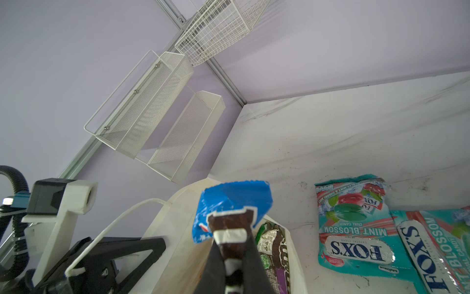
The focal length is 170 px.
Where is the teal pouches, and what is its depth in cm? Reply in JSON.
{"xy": [356, 229], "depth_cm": 29.3}
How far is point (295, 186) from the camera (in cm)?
44.3
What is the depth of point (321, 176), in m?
0.41
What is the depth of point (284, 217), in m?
0.41
